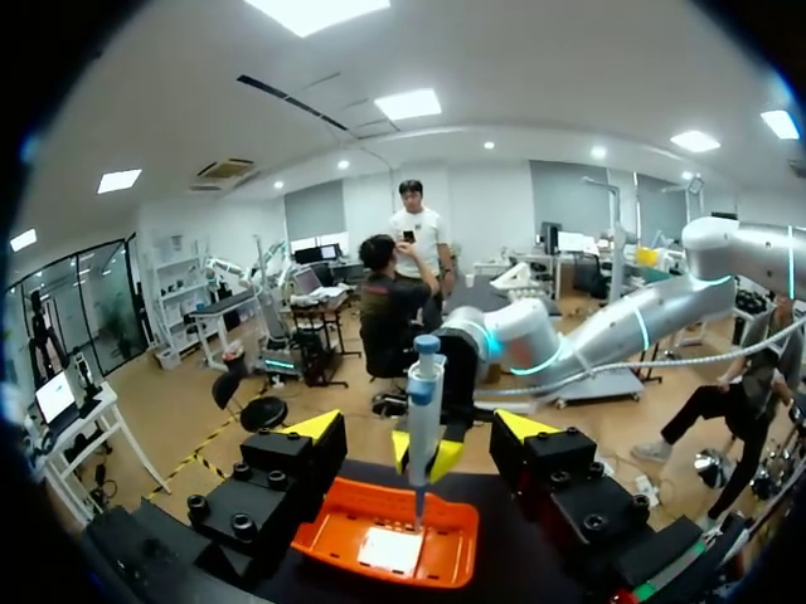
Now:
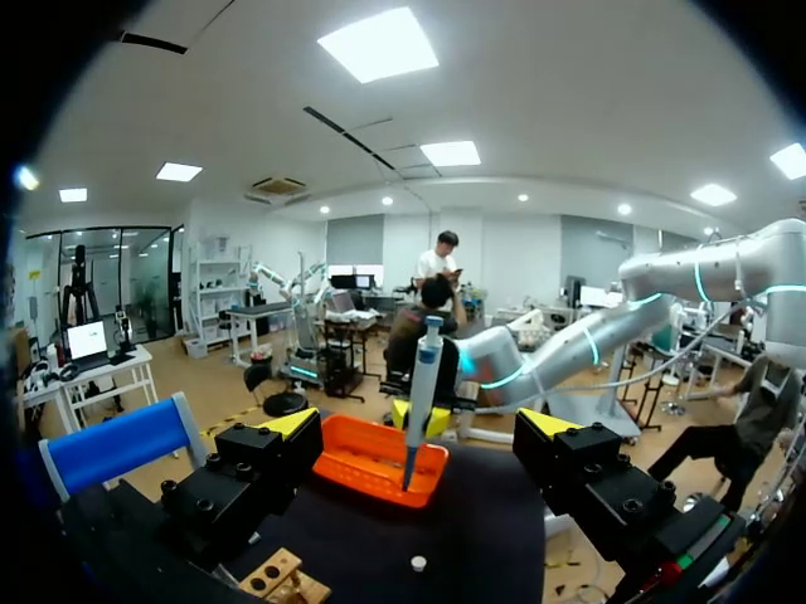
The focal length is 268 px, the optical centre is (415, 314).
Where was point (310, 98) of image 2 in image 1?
[244, 65]
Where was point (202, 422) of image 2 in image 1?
[187, 443]
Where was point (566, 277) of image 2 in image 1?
[541, 224]
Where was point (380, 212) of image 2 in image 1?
[338, 177]
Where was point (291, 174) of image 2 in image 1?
[236, 154]
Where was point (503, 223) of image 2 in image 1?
[469, 173]
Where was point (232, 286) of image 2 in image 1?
[194, 284]
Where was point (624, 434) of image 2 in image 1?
[626, 391]
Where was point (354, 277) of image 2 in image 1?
[319, 249]
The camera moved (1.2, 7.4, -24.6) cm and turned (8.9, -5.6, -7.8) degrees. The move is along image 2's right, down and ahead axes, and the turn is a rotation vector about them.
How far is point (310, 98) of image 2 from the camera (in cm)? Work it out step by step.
In image 1: (244, 65)
Lens distortion: too large to triangulate
Depth ≈ 147.5 cm
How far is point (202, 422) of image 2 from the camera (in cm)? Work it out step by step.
In image 1: (187, 443)
Lens distortion: too large to triangulate
Depth ≈ 159.1 cm
